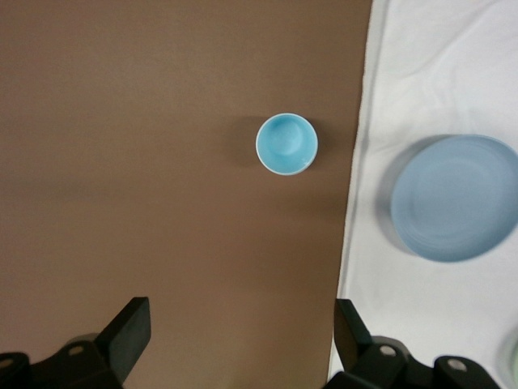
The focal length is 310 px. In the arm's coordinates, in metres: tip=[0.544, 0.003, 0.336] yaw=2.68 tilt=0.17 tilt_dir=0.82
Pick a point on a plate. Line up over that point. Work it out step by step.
Plate: pixel (454, 202)
Spot straight below the gripper: (265, 183)
Offset right in the picture ≈ 0.291 m
Offset up in the picture ≈ -0.031 m
Picture right, in the arm's axes = (cos(yaw), sin(yaw)) = (cos(2.68), sin(2.68)) = (-0.895, 0.445)
Picture up, in the arm's axes = (-sin(yaw), cos(yaw)) = (-0.445, -0.895)
Move = offset right × picture right + offset up × picture up = 0.291 × (-0.895, 0.445) + (-0.031) × (-0.445, -0.895) = (-0.247, 0.157) m
Goal = tip + move = (0.544, 0.003) + (-0.247, 0.157) = (0.297, 0.160) m
Length of the move = √((-0.247)² + 0.157²) = 0.293 m
Lined up before the move (within 0.02 m)? 0.293 ≥ 0.02, so no
